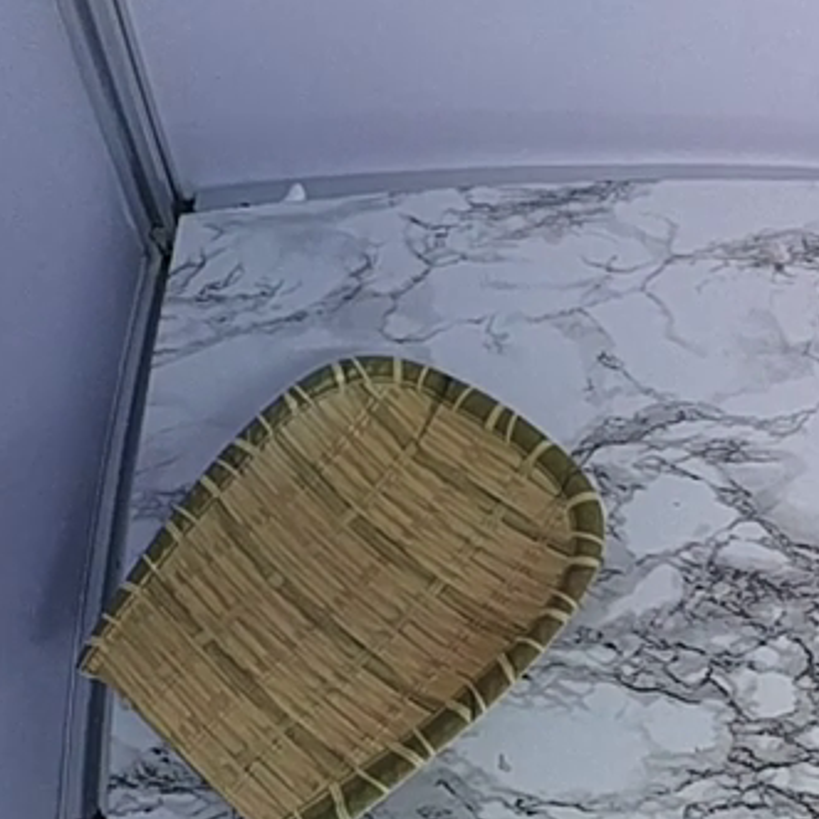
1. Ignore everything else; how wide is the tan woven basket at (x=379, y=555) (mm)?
206
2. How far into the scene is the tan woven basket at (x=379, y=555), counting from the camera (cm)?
37.4
